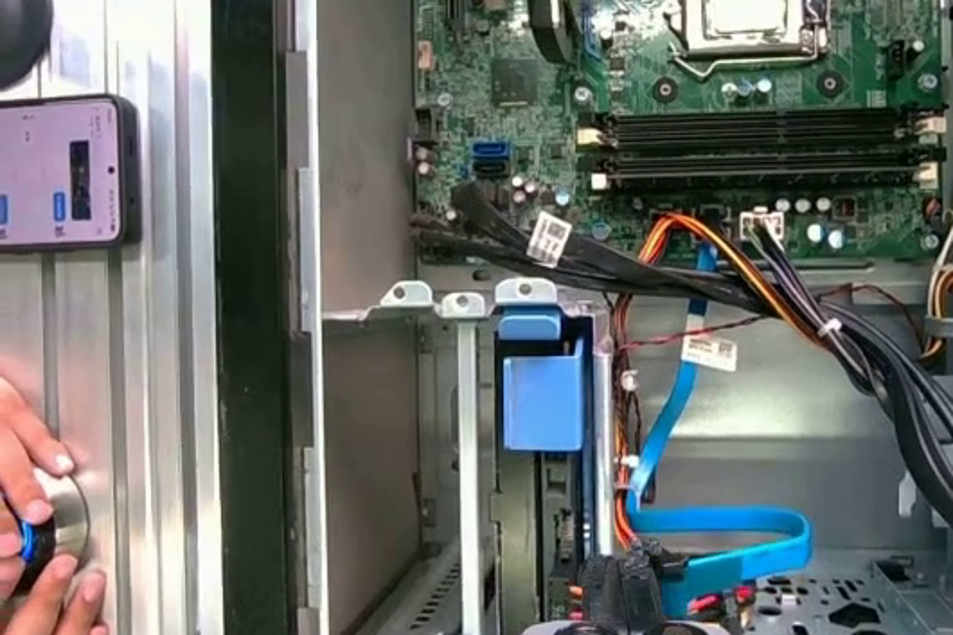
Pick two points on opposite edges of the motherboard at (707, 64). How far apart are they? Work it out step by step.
Actual span ≈ 24.2 cm
Endpoints: (416, 64), (943, 64)
Span in the image = 943 - 416 = 527 px
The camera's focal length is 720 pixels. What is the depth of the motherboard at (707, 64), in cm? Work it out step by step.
Distance = focal length * actual span / span in the image = 720 * 24.2 / 527 = 33.1 cm
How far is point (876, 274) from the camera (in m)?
0.33
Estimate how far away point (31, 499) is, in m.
0.35
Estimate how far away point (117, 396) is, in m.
0.38
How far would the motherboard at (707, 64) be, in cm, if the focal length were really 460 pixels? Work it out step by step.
Distance = focal length * actual span / span in the image = 460 * 24.2 / 527 = 21.1 cm
